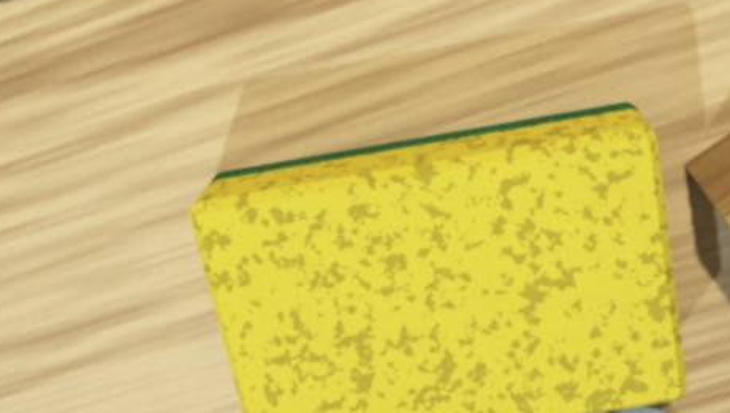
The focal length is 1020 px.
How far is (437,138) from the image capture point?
23.6 centimetres

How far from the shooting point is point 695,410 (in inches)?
10.18

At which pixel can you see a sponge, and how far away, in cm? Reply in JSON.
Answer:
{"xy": [445, 284], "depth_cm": 22.5}

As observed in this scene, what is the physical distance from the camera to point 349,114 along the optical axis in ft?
0.790

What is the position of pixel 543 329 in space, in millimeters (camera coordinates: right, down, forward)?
(40, 28, 227)

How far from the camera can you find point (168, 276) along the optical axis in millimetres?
258

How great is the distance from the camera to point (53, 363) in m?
0.269

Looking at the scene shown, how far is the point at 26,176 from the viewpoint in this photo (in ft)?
0.829

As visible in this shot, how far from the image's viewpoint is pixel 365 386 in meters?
0.235

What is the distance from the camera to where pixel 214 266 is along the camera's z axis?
0.750 feet
